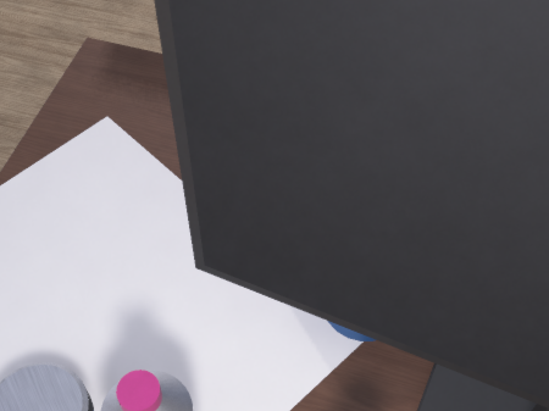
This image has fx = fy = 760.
From this vantage point, how far off is the monitor at pixel 487,181?
Options: 382 mm | 215 mm
382 mm
Could you tell me how far apart the monitor at pixel 487,181 and pixel 305,288 really are?
Options: 193 mm | 398 mm | 821 mm
193 mm
What distance separates pixel 343,55 from the camera?
Options: 359 mm | 671 mm
359 mm
Which one is less deep in the scene, pixel 132,333 or pixel 491,243?
Options: pixel 132,333 | pixel 491,243
pixel 491,243
Give the depth of pixel 305,288 relative to the camera.
Options: 328 mm | 540 mm
540 mm
Pixel 132,333 and pixel 212,73: distance?
Options: 357 mm | 166 mm | 36 mm | 77 mm
357 mm
Estimate the distance from the camera to pixel 392,251.
Options: 213 mm | 1002 mm | 462 mm | 2174 mm
462 mm
Which is nearest the camera out of pixel 528,116 and pixel 212,73?
Options: pixel 212,73 | pixel 528,116
pixel 528,116
